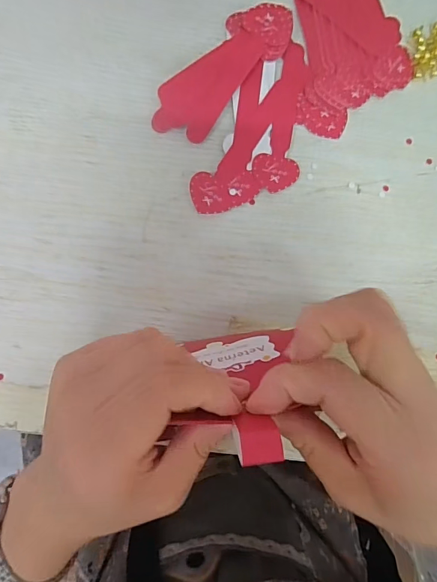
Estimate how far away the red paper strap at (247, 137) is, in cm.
30.4
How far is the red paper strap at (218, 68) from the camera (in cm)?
30.7
